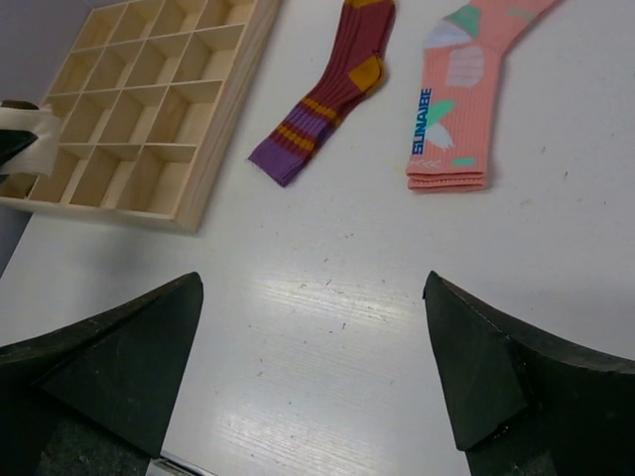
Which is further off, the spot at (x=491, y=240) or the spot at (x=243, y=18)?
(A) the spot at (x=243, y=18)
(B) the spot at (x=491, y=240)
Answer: (A) the spot at (x=243, y=18)
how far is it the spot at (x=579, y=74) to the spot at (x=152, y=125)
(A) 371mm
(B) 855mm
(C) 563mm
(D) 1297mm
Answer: (C) 563mm
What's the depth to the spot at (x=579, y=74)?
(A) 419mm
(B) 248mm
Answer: (A) 419mm
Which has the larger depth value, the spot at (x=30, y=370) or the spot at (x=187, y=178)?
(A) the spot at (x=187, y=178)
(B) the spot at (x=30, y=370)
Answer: (A) the spot at (x=187, y=178)
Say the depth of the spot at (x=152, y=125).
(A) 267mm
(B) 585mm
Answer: (B) 585mm
